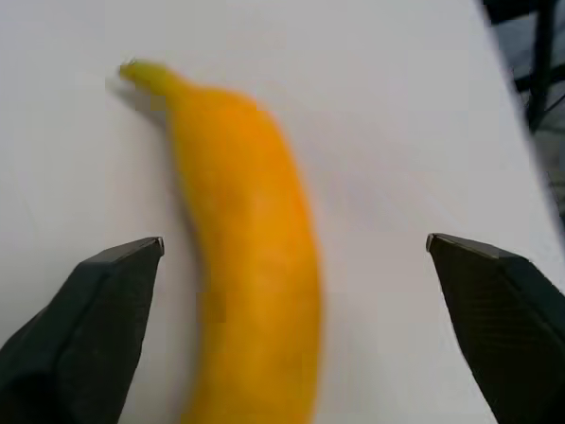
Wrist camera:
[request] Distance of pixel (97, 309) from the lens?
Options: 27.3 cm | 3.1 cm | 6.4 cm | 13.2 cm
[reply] 6.4 cm
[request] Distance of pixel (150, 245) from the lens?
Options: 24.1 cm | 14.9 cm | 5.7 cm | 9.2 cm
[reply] 9.2 cm
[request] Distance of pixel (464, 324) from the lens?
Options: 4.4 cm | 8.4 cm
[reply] 8.4 cm
